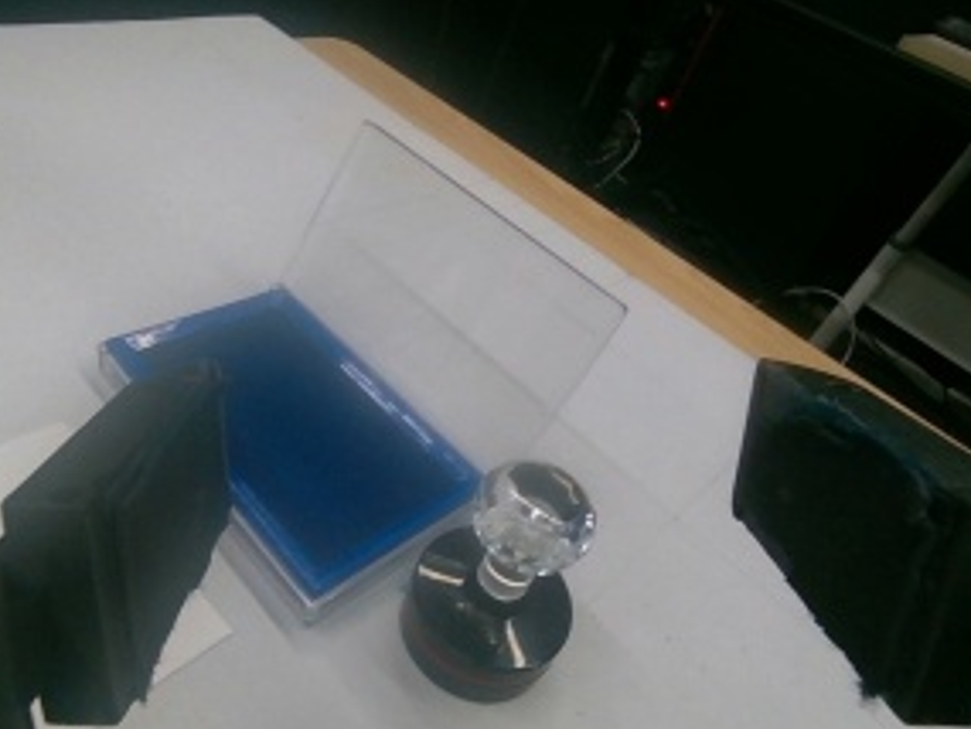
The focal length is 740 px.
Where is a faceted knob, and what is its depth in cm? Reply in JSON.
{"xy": [533, 522], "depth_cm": 19.5}
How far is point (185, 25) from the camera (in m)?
0.56
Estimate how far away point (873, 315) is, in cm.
163.1
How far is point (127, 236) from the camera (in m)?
0.36
